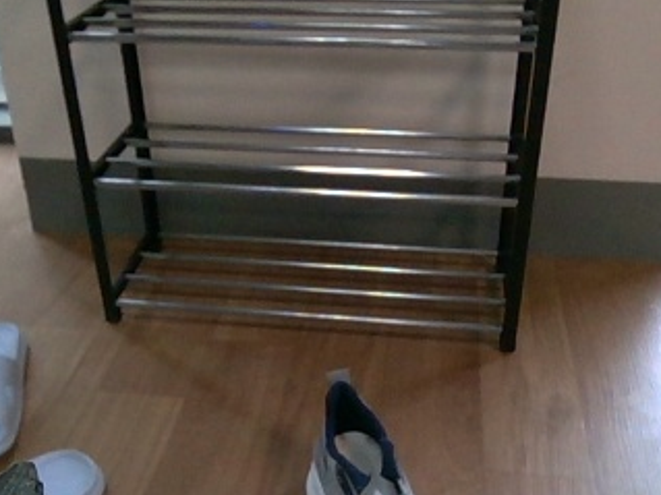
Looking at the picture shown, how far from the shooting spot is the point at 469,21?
99.9 centimetres

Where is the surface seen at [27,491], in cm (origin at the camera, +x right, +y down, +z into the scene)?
(-3.4, 2.8, 9.0)

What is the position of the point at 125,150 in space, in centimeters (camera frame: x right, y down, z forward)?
(-27.9, -13.1, 113.1)

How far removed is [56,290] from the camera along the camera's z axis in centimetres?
108.8

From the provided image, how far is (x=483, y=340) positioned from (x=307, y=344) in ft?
0.69

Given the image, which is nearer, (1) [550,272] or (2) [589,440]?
(2) [589,440]

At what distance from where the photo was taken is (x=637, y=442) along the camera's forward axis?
2.735 ft

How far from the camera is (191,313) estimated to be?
1035 mm

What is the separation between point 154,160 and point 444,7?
449mm

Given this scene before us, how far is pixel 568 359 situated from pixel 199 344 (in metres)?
0.43

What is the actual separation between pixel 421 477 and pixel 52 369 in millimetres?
443

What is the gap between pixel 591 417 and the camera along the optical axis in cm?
86.6

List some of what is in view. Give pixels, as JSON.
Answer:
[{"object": "grey skirting band", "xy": [608, 216]}]

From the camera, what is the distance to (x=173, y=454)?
0.82m

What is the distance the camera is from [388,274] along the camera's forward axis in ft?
3.69

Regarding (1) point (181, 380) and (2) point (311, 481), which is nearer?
(2) point (311, 481)

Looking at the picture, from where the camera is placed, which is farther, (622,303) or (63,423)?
(622,303)

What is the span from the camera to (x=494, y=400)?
2.916 feet
